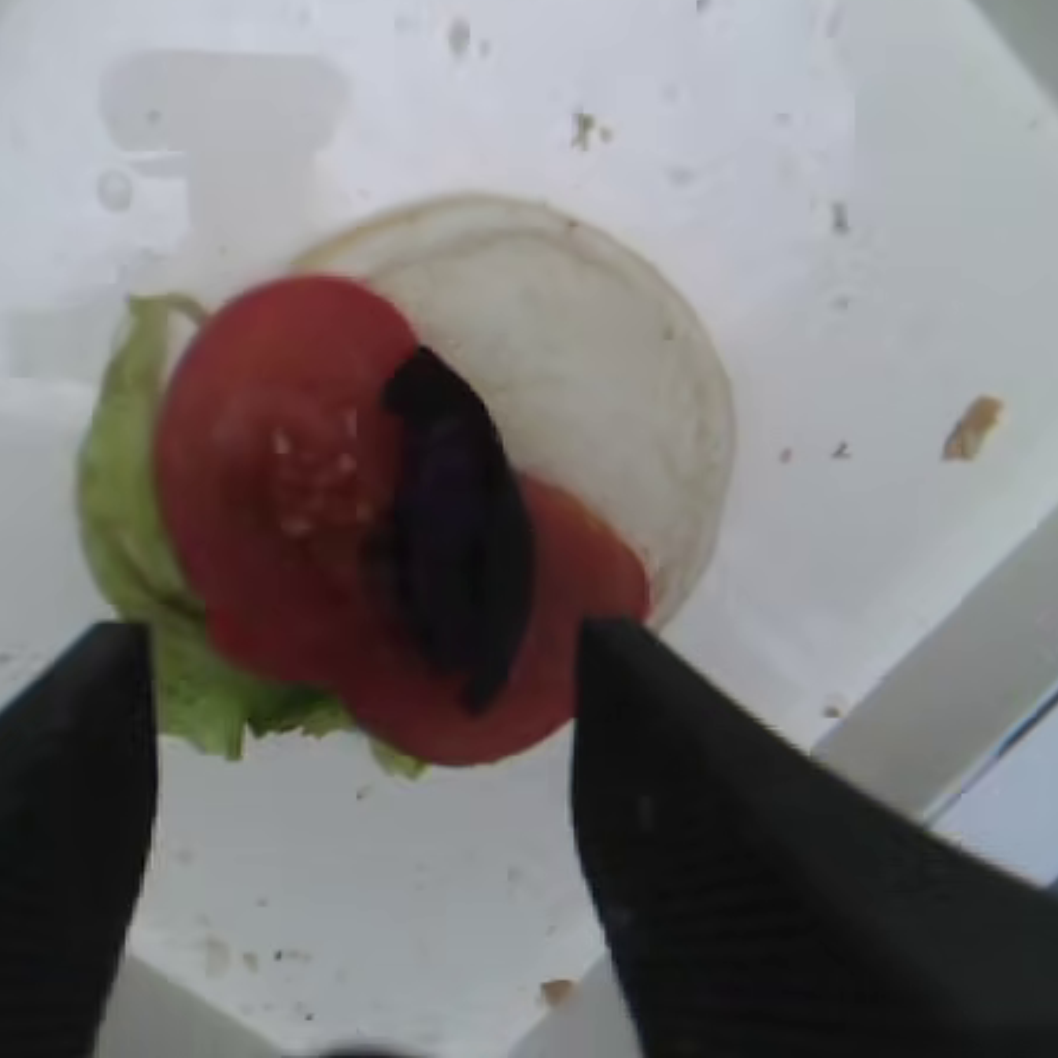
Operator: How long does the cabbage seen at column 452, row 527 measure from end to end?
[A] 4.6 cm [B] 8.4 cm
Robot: [A] 4.6 cm
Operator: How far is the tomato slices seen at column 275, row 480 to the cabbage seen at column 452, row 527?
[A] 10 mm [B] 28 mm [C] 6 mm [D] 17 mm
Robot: [B] 28 mm
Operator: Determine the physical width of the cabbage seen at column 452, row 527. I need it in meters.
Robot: 0.023 m.
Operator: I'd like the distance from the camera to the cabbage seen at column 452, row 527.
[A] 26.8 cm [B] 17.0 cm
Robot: [B] 17.0 cm
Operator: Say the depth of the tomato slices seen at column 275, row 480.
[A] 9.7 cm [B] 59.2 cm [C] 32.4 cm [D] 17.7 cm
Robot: [D] 17.7 cm
